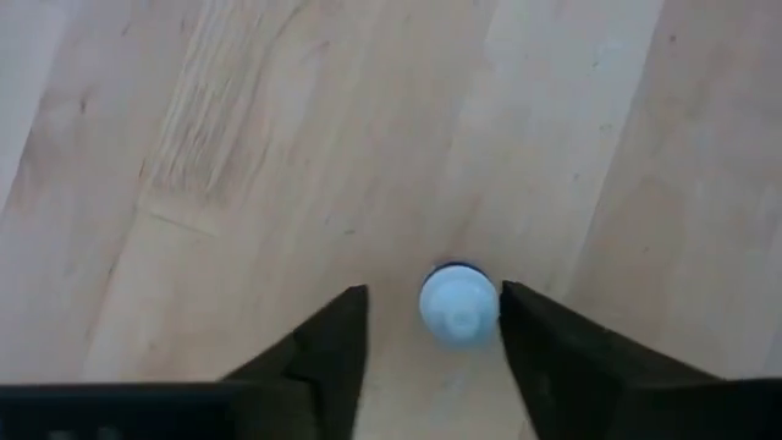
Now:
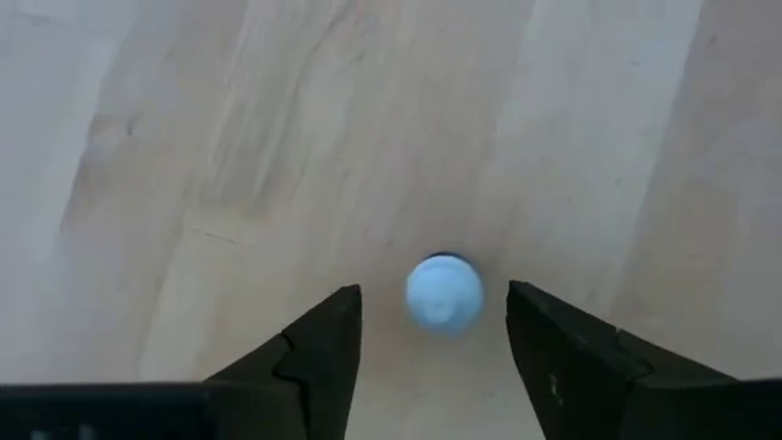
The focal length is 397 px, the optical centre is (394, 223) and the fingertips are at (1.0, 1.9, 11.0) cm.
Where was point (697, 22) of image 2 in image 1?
[656, 21]
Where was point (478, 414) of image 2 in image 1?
[437, 406]
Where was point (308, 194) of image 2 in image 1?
[268, 183]
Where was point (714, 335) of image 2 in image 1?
[662, 329]
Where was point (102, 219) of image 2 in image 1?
[50, 200]
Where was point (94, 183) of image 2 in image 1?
[43, 163]
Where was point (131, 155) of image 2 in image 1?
[83, 133]
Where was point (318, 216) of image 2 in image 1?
[277, 206]
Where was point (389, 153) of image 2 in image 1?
[350, 145]
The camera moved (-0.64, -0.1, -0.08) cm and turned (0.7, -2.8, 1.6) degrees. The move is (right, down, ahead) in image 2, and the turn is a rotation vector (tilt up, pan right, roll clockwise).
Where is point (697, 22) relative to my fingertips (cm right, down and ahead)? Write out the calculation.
Same point in image 1: (656, 21)
Lens distortion: small
Corrected for the turn = (656, 21) rotated by (-0.7, 2.8, -1.6) degrees = (677, 13)
Shift in x = 677 − 697 = -20 px
Pixels from centre = 677 − 394 = 283 px
Depth = (focal length × move right − pixels from centre × move ahead) / shift = (397 × (-0.64) − 283 × (-0.08)) / (-20) = (-254.08 − (-22.64)) / (-20) = -231.44 / (-20) = 11.6 cm
Right of the camera ≈ 9.0 cm
Down from the camera ≈ -6.0 cm
Offset = (right, down, depth) − fingertips = (9.0, -6.0, 11.6) − (1.0, 1.9, 11.0) = (8.0, -7.9, 0.6) cm
If I closed now, would that point be between the fingertips? no
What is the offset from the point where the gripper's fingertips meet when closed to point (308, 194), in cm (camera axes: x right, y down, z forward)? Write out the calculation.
Same point in image 1: (268, 183)
Lens distortion: small
Corrected for the turn = (268, 183) rotated by (-0.7, 2.8, -1.6) degrees = (288, 192)
Shift in x = 288 − 308 = -20 px
Pixels from centre = 288 − 394 = -106 px
Depth = (focal length × move right − pixels from centre × move ahead) / shift = (397 × (-0.64) − (-106) × (-0.08)) / (-20) = (-254.08 − 8.48) / (-20) = -262.56 / (-20) = 13.1 cm
Right of the camera = (x − centre x) × depth / focal length = (308 − 394) × 13.1 / 397 = -2.8 cm
Down from the camera = (y − centre y) × depth / focal length = (194 − 223) × 13.1 / 397 = -1.0 cm
Offset = (right, down, depth) − fingertips = (-2.8, -1.0, 13.1) − (1.0, 1.9, 11.0) = (-3.8, -2.9, 2.1) cm
If I closed now, would that point be between the fingertips? no
